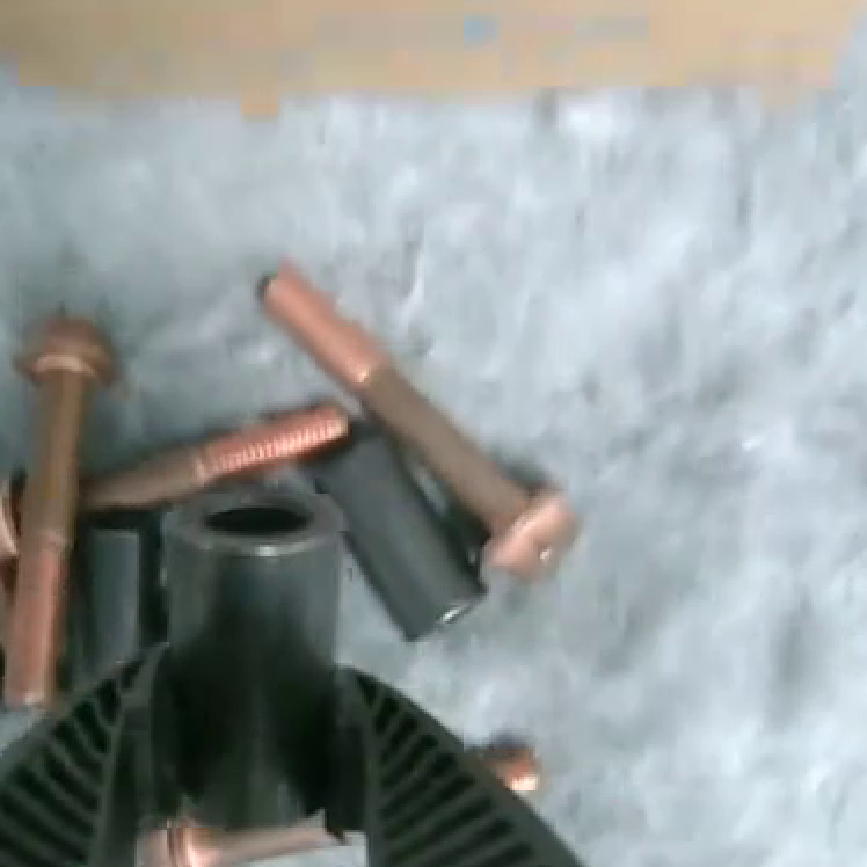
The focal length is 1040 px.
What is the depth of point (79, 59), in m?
0.197
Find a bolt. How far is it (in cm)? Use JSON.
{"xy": [534, 527], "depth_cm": 17.9}
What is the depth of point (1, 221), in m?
0.219
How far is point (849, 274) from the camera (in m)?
0.181
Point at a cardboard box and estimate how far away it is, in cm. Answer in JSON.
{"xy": [260, 19], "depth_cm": 17.5}
